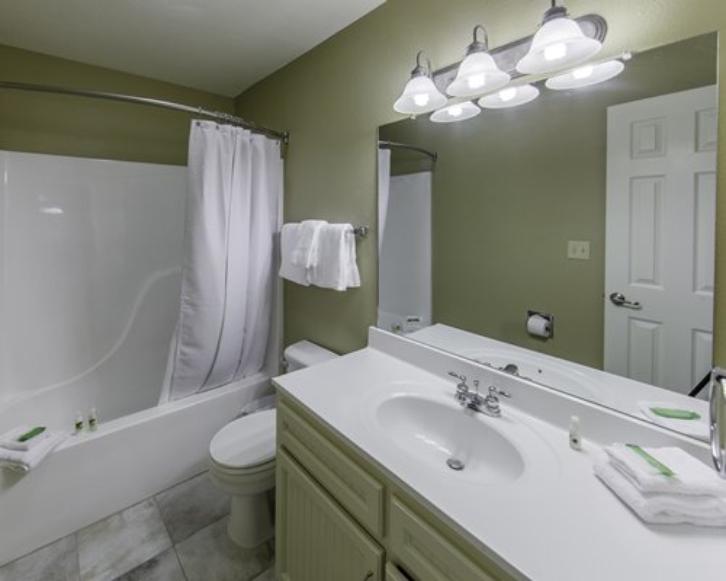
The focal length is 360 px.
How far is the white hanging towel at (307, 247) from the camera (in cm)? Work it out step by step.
Opposite edges: (315, 219), (302, 268)
Physical size ≈ 25.7 cm
Size in pixels = √((315 − 302)² + (268 − 219)²) = 51 px
Depth = focal length × physical size ÷ size in pixels = 360 × 25.7 ÷ 51 = 181.4 cm
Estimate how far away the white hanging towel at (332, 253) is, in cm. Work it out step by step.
Opposite edges: (335, 223), (335, 290)
Physical size ≈ 32.3 cm
Size in pixels = 290 − 223 = 67 px
Depth = focal length × physical size ÷ size in pixels = 360 × 32.3 ÷ 67 = 173.6 cm
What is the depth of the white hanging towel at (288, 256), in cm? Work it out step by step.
Opposite edges: (287, 223), (297, 284)
Physical size ≈ 33.8 cm
Size in pixels = √((297 − 287)² + (284 − 223)²) = 62 px
Depth = focal length × physical size ÷ size in pixels = 360 × 33.8 ÷ 62 = 196.3 cm
